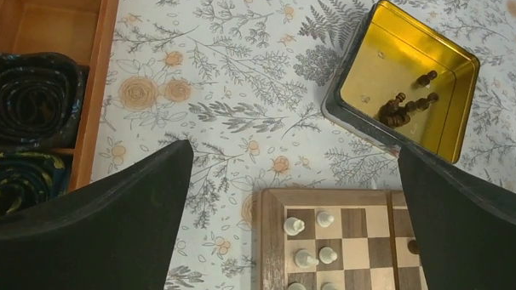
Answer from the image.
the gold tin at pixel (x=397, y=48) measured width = 7 in
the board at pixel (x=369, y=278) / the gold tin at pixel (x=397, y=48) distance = 12 in
